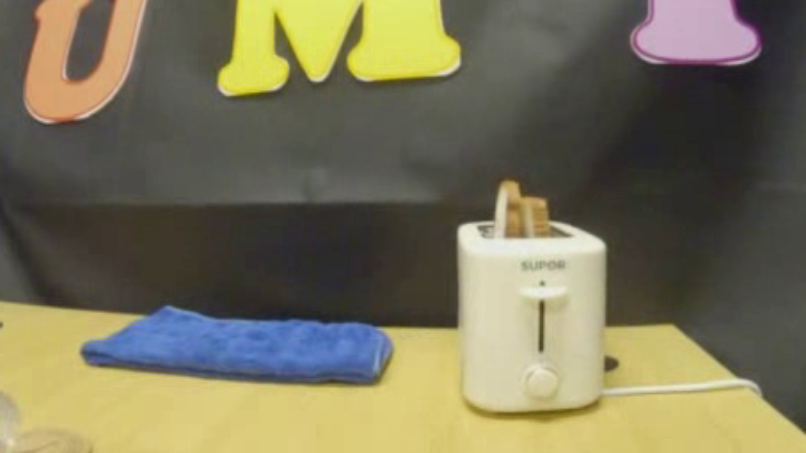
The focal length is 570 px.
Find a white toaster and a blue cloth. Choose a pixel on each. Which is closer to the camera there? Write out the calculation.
White toaster: at (533, 281), depth ≈ 44.9 cm
Blue cloth: at (194, 343), depth ≈ 57.4 cm
Depths: 44.9 < 57.4
Closer: white toaster
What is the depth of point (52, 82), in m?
0.738
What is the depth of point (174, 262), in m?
0.737
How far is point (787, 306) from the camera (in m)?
0.625
